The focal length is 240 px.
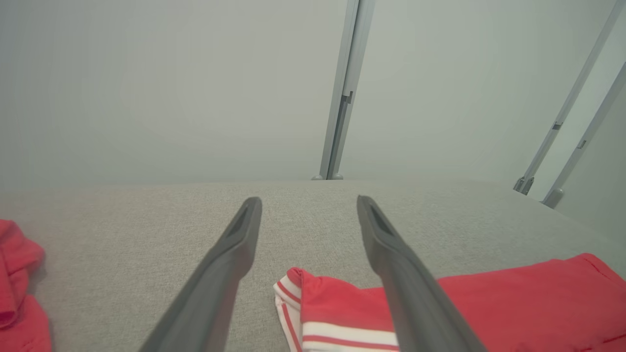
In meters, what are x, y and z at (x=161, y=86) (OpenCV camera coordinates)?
(-0.336, -0.225, 0.521)

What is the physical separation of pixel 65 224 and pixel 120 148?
36.9 centimetres

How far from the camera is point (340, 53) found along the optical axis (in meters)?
0.61

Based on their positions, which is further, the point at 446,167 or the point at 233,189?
the point at 446,167

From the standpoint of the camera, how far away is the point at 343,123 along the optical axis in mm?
711

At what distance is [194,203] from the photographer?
0.32 m

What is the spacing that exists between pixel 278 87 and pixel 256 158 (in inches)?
7.75

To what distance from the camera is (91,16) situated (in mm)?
426

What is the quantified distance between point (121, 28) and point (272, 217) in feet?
1.65

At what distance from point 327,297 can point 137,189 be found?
331mm

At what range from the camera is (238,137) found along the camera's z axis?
62.7cm

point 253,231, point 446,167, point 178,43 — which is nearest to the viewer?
point 253,231

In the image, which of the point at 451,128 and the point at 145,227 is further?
the point at 451,128

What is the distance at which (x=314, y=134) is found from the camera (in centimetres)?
68.8

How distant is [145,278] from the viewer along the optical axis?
0.672ft

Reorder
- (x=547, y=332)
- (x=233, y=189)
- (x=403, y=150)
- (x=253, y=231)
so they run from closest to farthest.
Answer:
(x=253, y=231) < (x=547, y=332) < (x=233, y=189) < (x=403, y=150)

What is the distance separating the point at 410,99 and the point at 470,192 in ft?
1.21

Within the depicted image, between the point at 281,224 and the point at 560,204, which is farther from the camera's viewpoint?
the point at 560,204

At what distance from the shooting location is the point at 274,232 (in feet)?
0.92

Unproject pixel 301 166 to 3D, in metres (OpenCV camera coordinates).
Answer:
(-0.036, -0.063, 0.725)

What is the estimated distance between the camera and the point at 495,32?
69.6 cm

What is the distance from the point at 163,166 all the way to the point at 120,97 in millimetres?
177

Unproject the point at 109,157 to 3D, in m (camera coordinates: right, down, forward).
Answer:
(-0.482, -0.072, 0.552)
